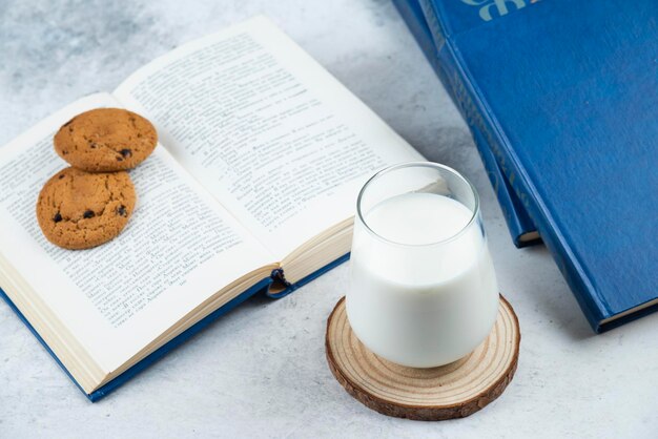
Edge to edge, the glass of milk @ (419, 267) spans 7 cm.
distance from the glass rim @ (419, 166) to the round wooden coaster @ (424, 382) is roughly 12 cm
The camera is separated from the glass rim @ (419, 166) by 81 cm.
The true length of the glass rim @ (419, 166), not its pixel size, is 6 cm.
